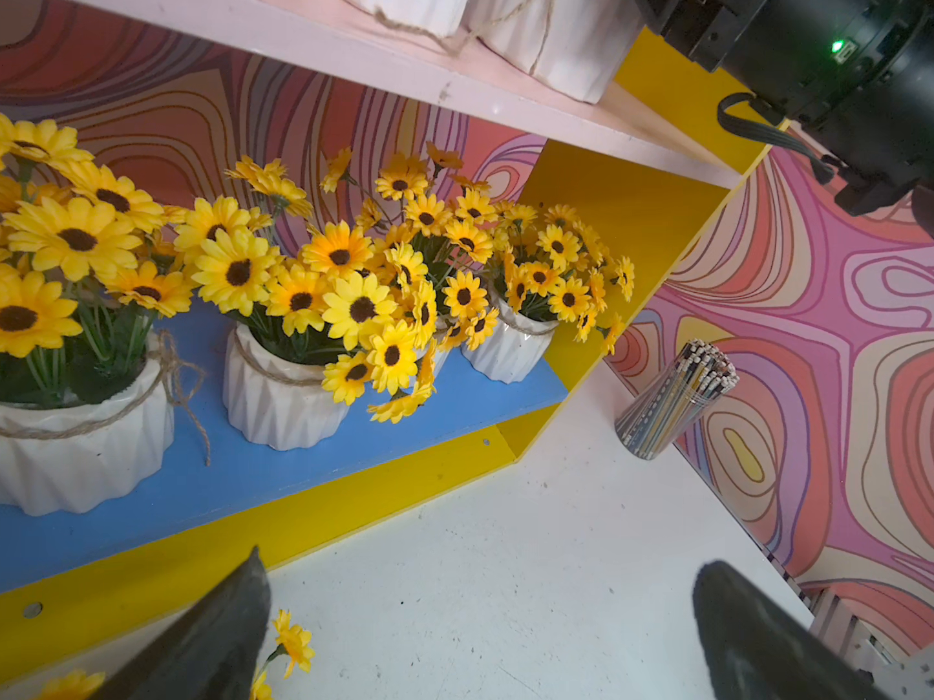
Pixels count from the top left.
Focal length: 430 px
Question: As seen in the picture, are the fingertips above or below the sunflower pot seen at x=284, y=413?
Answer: below

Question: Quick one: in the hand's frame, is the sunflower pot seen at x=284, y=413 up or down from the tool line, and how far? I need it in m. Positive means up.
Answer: -0.082

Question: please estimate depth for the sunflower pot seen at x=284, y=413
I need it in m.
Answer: 0.286

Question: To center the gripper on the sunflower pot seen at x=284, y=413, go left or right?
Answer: left

